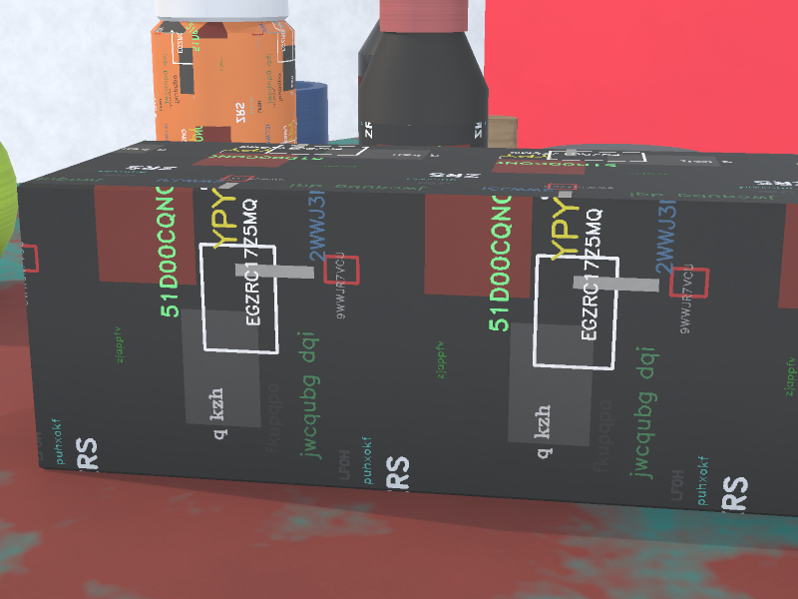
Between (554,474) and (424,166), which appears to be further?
(424,166)

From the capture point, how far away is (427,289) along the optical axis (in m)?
0.252

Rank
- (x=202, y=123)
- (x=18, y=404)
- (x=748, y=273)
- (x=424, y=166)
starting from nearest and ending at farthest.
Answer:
(x=748, y=273) → (x=424, y=166) → (x=18, y=404) → (x=202, y=123)

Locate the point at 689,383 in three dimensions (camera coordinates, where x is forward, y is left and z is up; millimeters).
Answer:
(249, -60, -17)

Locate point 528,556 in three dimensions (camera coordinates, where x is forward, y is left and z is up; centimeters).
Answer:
(23.6, -2.5, -5.0)

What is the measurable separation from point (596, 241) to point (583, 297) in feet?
0.039

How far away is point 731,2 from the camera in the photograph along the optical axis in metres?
0.849

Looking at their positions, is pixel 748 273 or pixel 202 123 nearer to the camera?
pixel 748 273

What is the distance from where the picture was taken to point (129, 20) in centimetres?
351.2

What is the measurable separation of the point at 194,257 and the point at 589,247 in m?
0.083

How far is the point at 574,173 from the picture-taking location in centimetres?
27.6

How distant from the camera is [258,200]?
0.831 feet

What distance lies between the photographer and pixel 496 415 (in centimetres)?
25.7

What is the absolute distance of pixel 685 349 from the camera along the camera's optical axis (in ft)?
0.811

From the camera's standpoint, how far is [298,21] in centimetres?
374.1

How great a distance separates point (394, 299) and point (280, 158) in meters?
0.063

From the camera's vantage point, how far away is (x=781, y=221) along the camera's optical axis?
23.8 cm

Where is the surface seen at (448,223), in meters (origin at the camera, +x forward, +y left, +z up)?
(0.248, -0.010, 0.016)

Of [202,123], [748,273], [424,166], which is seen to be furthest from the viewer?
[202,123]

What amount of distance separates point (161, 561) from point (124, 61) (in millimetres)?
3464

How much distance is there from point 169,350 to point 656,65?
70.0 cm

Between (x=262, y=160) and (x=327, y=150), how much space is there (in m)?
0.024

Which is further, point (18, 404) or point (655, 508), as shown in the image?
point (18, 404)
